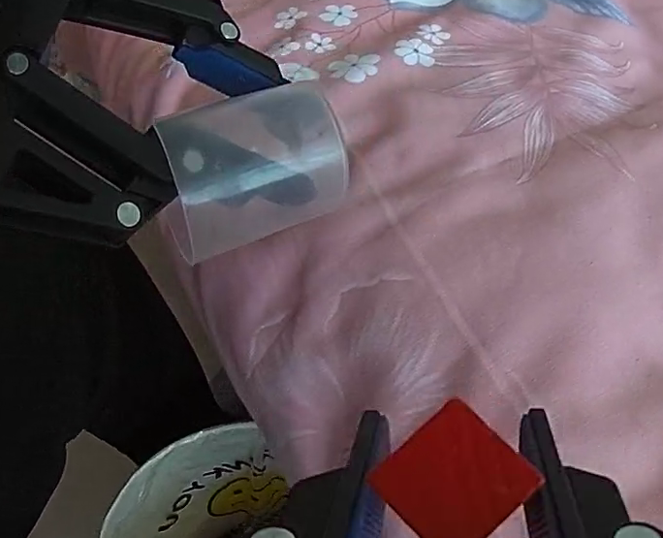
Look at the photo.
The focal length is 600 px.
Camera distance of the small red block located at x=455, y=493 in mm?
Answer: 83
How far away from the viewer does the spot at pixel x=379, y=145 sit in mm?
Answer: 298
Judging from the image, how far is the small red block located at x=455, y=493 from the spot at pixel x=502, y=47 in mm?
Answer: 327
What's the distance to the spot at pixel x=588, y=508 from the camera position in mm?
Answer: 79
